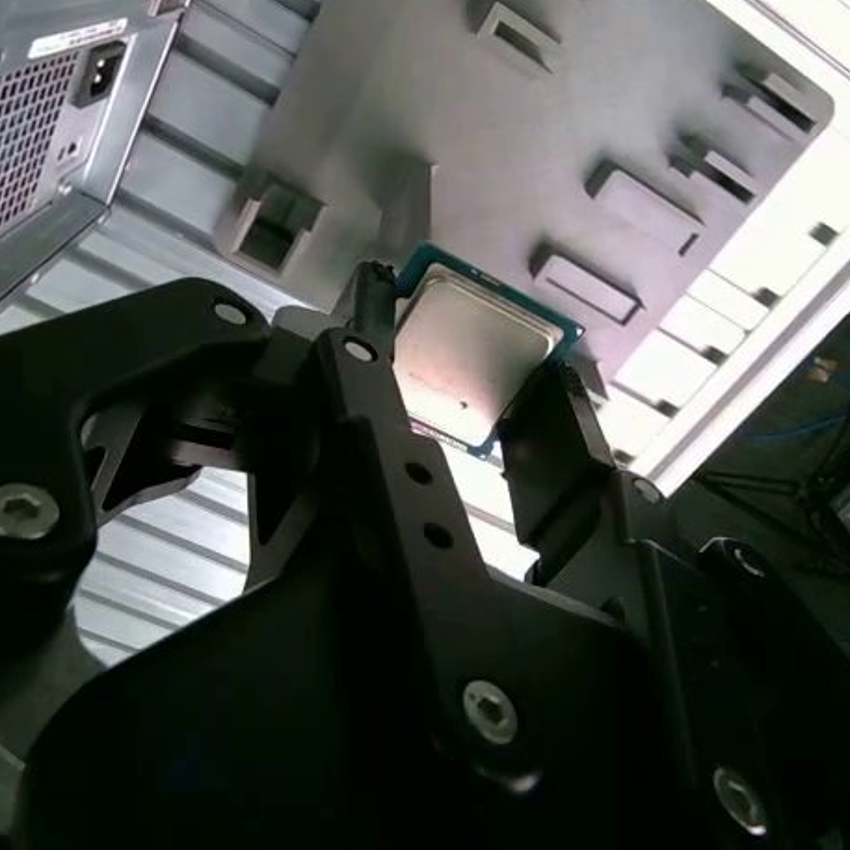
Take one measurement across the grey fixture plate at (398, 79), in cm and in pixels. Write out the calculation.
True size ≈ 21.6 cm
Opposite edges: (285, 87), (762, 195)
Apparent size = √((762 − 285)² + (195 − 87)²) = 489 px
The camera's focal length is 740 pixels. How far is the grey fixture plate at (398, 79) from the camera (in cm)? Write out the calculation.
Distance = focal length × true size ÷ apparent size = 740 × 21.6 ÷ 489 = 32.7 cm
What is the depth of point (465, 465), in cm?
44.0
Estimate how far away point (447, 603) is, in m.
0.072
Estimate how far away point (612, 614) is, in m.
0.095
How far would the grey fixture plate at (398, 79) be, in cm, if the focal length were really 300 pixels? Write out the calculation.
Distance = focal length × true size ÷ apparent size = 300 × 21.6 ÷ 489 = 13.3 cm
